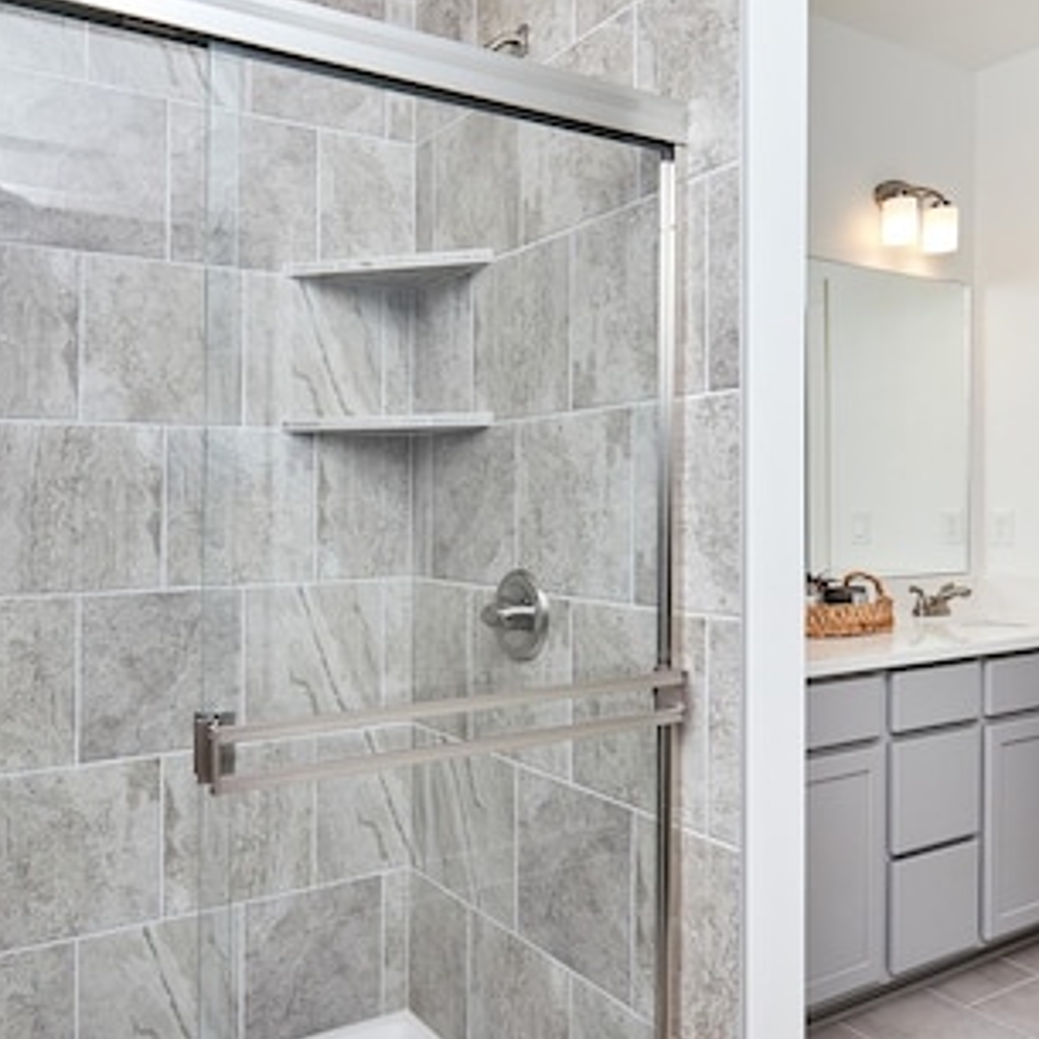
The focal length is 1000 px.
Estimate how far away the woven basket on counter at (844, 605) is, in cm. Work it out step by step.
Edges: (804, 605), (895, 605)
Real size: about 24.2 cm
Size in the image = 895 - 804 = 91 px
Depth = focal length * real size / size in the image = 1000 * 24.2 / 91 = 265.9 cm
